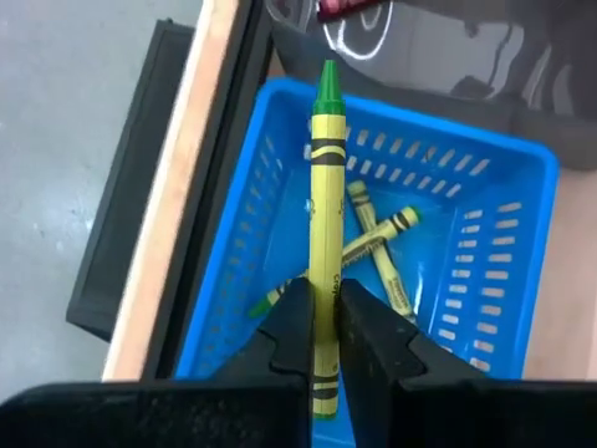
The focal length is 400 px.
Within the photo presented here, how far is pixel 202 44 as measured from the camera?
208mm

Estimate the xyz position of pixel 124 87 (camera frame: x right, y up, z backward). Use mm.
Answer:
(-467, 366, -1072)

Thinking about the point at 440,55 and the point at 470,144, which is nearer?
the point at 470,144

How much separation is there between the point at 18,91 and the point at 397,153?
1245 millimetres

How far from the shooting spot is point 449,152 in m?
0.160

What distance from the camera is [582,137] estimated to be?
6.48 inches

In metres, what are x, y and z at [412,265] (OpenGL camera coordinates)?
(0.055, -0.020, -0.196)

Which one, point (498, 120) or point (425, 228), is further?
point (425, 228)

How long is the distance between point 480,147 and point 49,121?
1191 mm

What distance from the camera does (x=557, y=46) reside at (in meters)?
0.217

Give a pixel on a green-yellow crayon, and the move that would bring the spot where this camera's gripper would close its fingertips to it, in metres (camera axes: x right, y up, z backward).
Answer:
(322,187), offset (-0.002, 0.029, 0.011)

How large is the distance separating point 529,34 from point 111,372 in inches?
10.81

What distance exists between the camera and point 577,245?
203mm

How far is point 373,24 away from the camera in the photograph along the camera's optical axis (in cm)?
21.6

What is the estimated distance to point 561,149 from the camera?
0.601ft

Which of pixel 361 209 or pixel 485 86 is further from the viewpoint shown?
pixel 485 86

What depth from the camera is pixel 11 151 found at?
104.4cm

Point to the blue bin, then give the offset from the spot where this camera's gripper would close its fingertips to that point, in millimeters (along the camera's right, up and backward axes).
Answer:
[499,187], offset (77, 36, -62)

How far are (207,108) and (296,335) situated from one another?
158 millimetres
